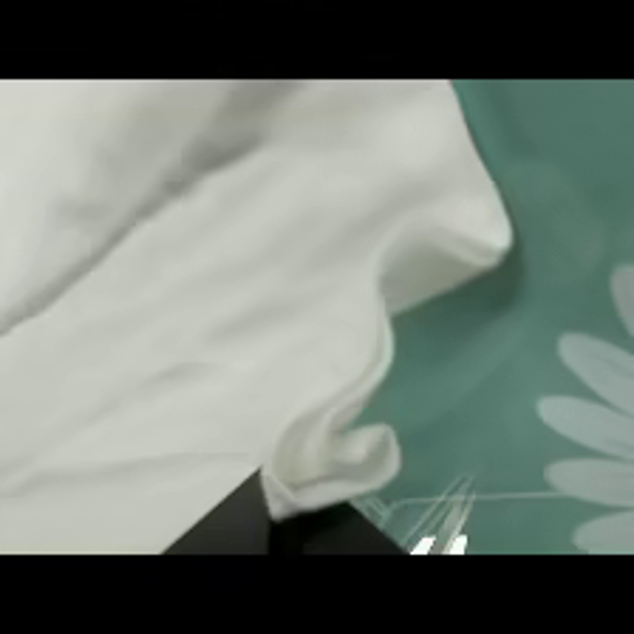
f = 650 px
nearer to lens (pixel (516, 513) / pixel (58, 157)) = Pixel (516, 513)
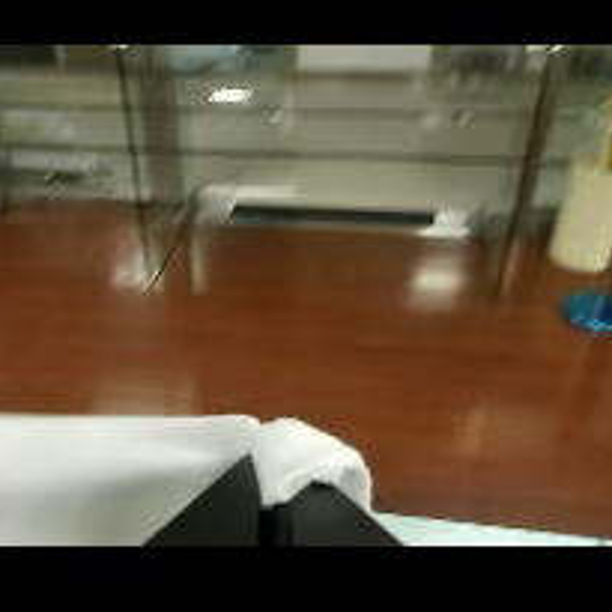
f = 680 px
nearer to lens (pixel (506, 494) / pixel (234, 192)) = Pixel (506, 494)
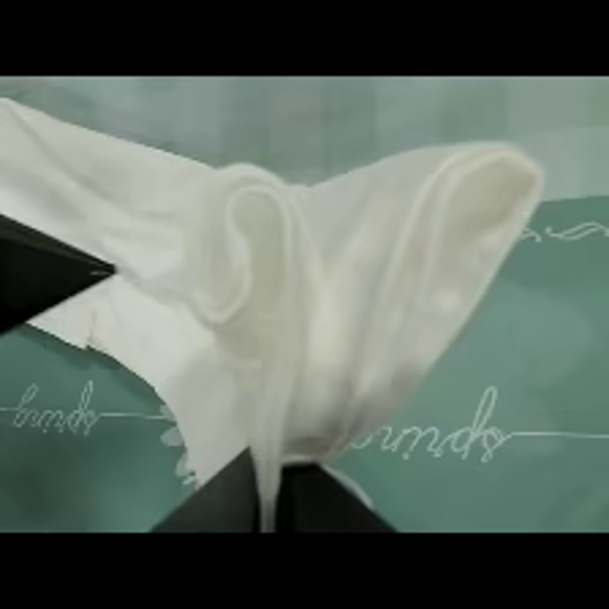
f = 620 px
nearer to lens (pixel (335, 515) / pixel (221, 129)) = Pixel (335, 515)
